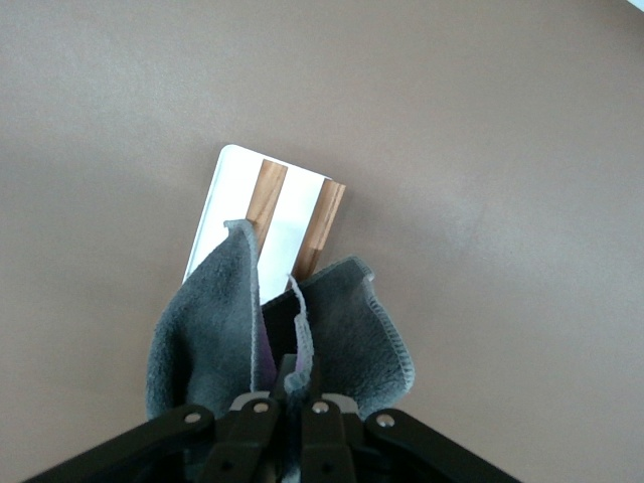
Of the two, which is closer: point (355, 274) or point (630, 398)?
point (355, 274)

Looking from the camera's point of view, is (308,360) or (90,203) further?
(90,203)

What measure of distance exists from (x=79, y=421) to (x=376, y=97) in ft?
1.327

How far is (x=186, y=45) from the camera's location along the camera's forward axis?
30.6 centimetres

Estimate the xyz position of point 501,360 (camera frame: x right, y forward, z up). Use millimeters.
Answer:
(199, 437, -130)

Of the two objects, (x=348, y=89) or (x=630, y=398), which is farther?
(x=630, y=398)

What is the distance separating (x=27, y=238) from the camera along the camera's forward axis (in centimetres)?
31.8

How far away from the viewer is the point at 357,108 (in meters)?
0.342

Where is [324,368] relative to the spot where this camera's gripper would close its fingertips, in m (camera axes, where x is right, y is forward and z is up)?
(0.010, 0.011, 0.007)

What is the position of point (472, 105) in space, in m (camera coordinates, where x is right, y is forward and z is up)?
(0.137, 0.361, 0.131)

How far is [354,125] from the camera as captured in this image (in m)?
0.345

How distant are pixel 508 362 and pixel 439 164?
24.3 cm

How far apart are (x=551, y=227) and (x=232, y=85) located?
1.137 feet

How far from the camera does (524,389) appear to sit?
1.490ft

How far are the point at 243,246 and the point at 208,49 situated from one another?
7.61 inches

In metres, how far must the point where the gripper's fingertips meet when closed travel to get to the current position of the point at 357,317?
0.042

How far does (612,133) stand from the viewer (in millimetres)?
395

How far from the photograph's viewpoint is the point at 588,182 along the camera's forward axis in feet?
1.325

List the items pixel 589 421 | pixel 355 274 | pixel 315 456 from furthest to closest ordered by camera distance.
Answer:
pixel 589 421
pixel 355 274
pixel 315 456

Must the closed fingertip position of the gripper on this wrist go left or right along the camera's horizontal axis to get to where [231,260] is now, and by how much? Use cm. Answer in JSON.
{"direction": "left", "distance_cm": 4.0}

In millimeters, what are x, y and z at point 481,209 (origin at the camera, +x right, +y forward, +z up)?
(156, 388, 36)

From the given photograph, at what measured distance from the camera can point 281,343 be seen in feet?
0.720

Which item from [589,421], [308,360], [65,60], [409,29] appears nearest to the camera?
[308,360]

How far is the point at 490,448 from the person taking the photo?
46.5 centimetres

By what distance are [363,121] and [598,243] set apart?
29.7cm

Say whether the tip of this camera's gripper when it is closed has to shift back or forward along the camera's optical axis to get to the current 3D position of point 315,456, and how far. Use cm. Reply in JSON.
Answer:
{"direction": "back", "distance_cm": 7.5}

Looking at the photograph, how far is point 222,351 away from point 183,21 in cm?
25.7
